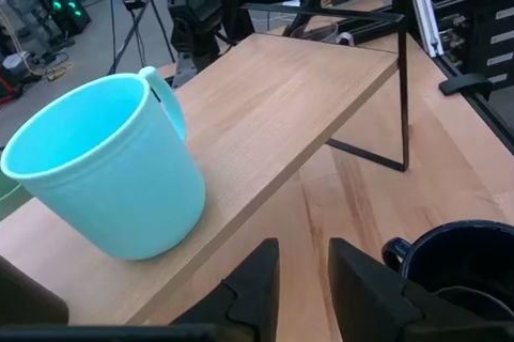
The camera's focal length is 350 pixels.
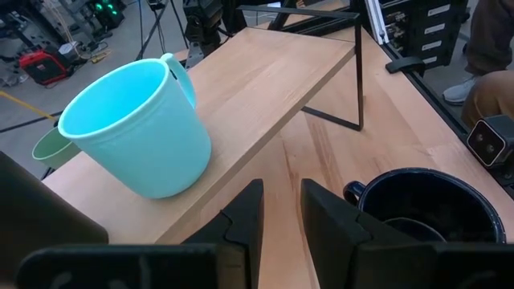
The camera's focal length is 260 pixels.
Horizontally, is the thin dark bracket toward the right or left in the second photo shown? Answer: right
